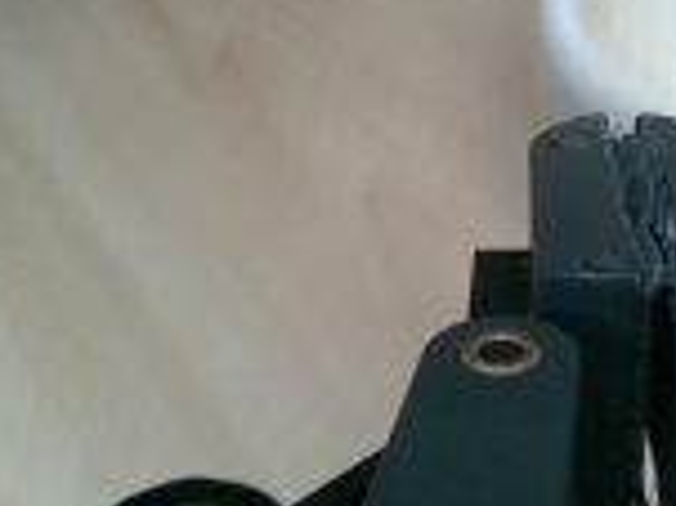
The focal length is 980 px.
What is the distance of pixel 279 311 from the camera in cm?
19.4

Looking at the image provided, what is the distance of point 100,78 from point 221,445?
0.100 meters

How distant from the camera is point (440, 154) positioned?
195 millimetres

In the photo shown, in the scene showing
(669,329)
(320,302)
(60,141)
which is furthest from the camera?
(60,141)

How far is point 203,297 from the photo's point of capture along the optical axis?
0.202m

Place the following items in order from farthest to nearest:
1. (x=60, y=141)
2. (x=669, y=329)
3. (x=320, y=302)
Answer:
(x=60, y=141), (x=320, y=302), (x=669, y=329)

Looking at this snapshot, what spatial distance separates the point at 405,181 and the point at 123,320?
0.203 ft

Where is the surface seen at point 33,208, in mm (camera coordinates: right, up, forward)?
(-64, 11, 231)

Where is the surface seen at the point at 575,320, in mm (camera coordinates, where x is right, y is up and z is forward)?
(19, -6, 79)

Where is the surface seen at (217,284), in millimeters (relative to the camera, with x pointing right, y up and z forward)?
(-23, -6, 203)

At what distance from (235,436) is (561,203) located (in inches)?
4.35

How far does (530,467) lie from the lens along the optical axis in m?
0.062

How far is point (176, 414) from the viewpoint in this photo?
19.3 centimetres

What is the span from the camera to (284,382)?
0.187 meters

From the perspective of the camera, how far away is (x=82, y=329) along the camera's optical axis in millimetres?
211

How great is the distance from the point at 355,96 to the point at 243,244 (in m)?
0.039

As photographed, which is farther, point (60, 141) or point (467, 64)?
point (60, 141)

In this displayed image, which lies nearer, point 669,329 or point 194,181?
point 669,329

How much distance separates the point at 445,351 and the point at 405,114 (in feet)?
0.438

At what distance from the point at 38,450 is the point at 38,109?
83 millimetres

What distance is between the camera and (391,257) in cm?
18.9

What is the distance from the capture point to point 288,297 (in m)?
0.194
